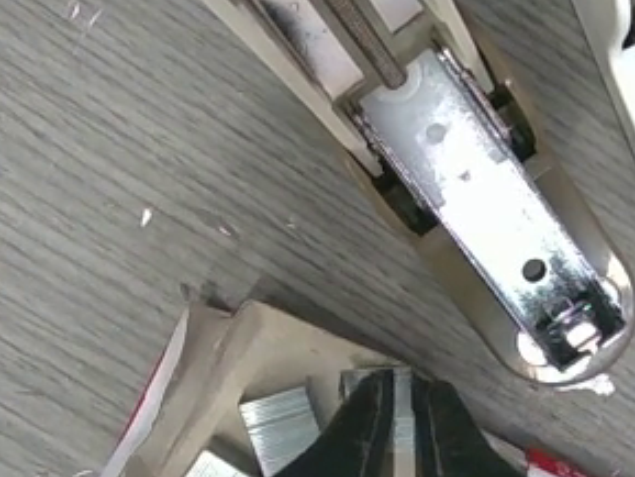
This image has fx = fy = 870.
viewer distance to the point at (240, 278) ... 6 inches
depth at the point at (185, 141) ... 6 inches
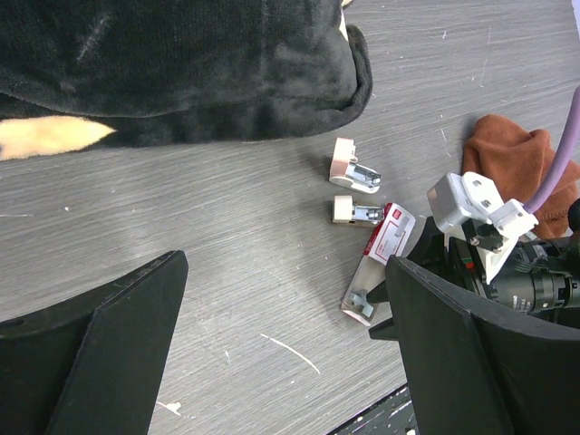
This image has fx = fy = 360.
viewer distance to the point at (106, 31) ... 7 inches
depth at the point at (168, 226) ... 12 inches
